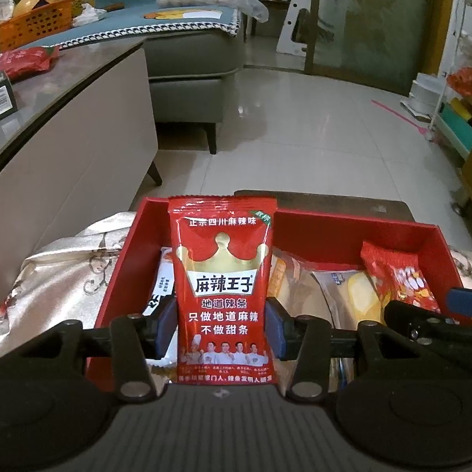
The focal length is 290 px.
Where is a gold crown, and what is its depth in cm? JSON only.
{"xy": [223, 262], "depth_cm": 15.1}
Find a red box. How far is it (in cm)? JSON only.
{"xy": [328, 239], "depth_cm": 25.2}
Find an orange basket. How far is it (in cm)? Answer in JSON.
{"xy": [53, 18], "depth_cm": 61.7}
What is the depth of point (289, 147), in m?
0.909
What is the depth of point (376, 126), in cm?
105.3
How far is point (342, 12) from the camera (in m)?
1.185
